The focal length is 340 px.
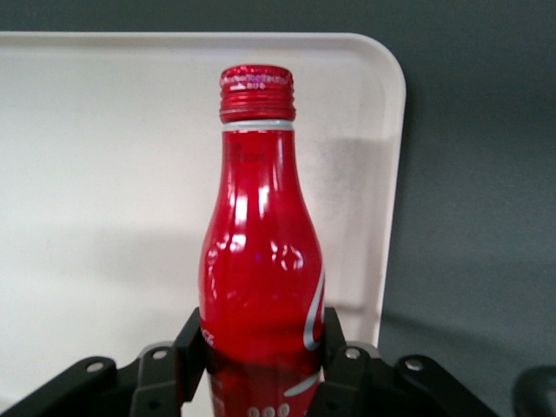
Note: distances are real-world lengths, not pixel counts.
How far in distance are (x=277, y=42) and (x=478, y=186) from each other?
0.492 ft

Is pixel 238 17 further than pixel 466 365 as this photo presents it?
Yes

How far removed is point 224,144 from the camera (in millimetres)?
120

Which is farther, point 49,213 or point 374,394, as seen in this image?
point 49,213

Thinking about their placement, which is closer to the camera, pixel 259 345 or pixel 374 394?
pixel 374 394

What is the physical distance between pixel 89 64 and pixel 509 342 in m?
0.329

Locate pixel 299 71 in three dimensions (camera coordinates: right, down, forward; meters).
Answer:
(0.011, -0.087, 0.212)

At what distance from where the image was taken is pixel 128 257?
233 millimetres

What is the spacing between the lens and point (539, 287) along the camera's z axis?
7.32 inches

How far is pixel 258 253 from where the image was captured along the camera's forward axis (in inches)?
4.43

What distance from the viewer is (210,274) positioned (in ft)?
0.388

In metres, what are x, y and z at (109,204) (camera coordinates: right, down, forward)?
(-0.123, -0.003, 0.237)

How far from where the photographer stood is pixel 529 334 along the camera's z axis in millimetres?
187

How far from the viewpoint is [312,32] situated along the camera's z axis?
0.672ft

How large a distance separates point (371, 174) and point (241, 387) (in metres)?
0.137

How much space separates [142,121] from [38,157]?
8.9cm

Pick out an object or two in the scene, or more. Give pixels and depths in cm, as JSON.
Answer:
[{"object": "coke bottle", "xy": [261, 261], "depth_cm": 11.2}]

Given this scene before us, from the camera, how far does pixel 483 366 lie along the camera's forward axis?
19.1 cm
